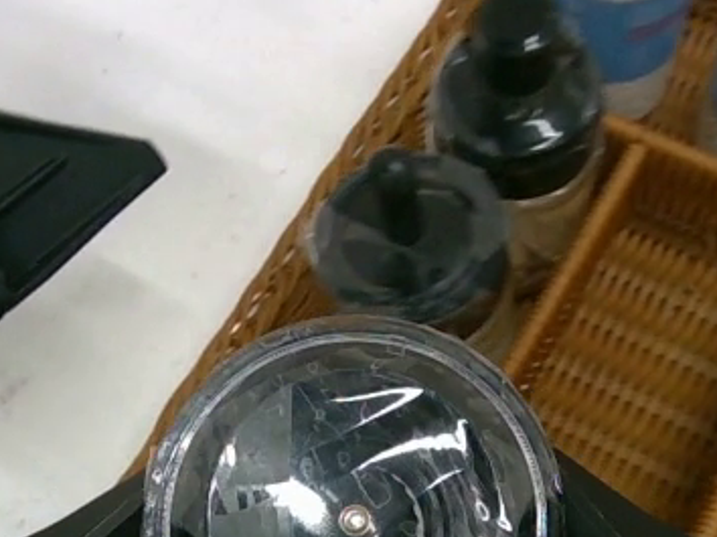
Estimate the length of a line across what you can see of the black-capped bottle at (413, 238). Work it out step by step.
Physical size ≈ 6.4 cm
Opposite edges: (320, 208), (511, 270)
Size in pixels = sqrt((511 - 320)^2 + (270 - 208)^2) = 201 px
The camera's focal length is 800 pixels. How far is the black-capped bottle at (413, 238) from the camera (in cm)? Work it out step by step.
Distance from the camera = focal length * physical size / size in pixels = 800 * 6.4 / 201 = 25.5 cm
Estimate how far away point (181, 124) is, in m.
0.42
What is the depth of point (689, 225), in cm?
34.1
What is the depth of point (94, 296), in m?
0.40
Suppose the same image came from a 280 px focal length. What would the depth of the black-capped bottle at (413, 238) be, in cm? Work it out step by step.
Distance from the camera = focal length * physical size / size in pixels = 280 * 6.4 / 201 = 8.9 cm
